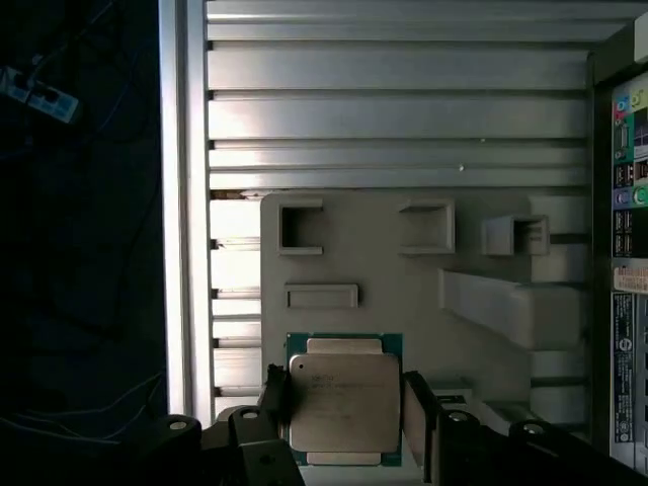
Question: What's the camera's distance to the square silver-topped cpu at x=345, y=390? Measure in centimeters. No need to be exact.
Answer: 15

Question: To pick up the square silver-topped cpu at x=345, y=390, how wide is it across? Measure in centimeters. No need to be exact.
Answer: 4

